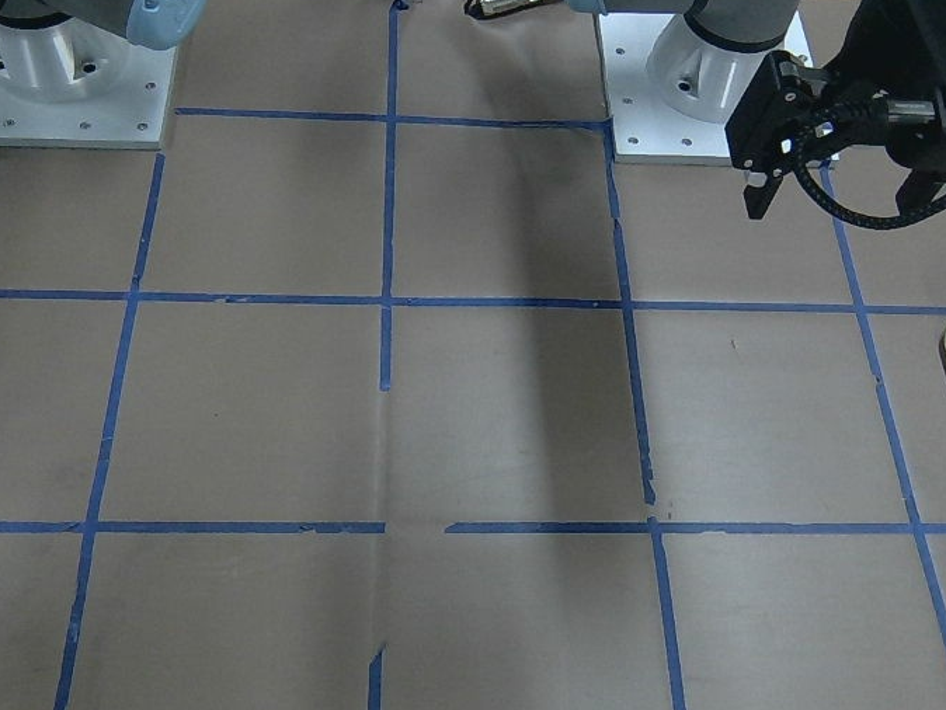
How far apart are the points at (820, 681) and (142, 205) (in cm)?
79.2
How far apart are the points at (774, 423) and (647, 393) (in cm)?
12.1
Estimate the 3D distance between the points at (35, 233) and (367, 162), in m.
0.35
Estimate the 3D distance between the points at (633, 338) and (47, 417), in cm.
55.7
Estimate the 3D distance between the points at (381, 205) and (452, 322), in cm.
16.5
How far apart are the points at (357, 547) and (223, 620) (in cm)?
12.4
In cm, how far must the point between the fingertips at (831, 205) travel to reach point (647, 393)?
38.5
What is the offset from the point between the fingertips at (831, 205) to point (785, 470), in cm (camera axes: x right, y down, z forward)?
8.2, 18.4, 32.9
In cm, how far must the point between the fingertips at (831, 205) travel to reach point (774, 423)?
38.8
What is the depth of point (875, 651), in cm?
82.0
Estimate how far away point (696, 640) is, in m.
0.82
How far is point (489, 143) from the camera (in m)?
1.09
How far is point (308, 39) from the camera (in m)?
1.15
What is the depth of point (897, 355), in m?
0.96
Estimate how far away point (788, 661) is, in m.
0.81
